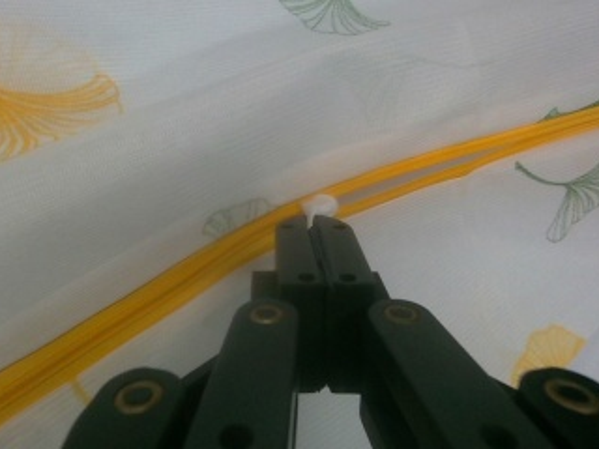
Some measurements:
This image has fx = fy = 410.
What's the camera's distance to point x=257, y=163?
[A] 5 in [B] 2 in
A

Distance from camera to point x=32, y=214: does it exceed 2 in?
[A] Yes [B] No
A

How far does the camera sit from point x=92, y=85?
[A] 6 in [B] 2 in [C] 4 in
C

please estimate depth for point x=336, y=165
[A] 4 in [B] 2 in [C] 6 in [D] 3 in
C

